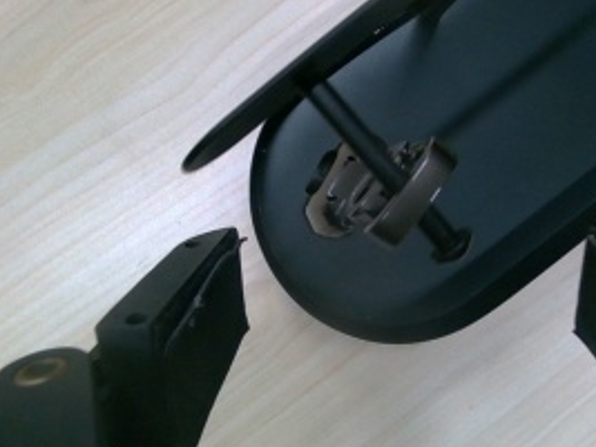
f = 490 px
distance from camera to pixel (x=268, y=249)?
Answer:
~26.1 centimeters
What's the distance between pixel (x=235, y=12) and pixel (x=268, y=249)?
Answer:
~12.4 centimeters
Find the real distance, not the image one, between pixel (x=440, y=311) and the tray floor at (x=561, y=101).
Answer:
~13.6 centimeters
What distance is there between pixel (x=469, y=146) and pixel (x=387, y=269)?
Answer:
~8.2 centimeters
how far apart pixel (x=239, y=166) and pixel (x=489, y=34)
Answer:
~15.3 centimeters
How far into the scene is pixel (x=469, y=146), counting from the camera?
Answer:
~25.7 centimeters
the camera and the tray floor at (x=561, y=101) more than 46 centimeters apart?
Answer:
no
What's the depth of pixel (x=235, y=12) in this frame?
Answer:
~25.8 centimeters
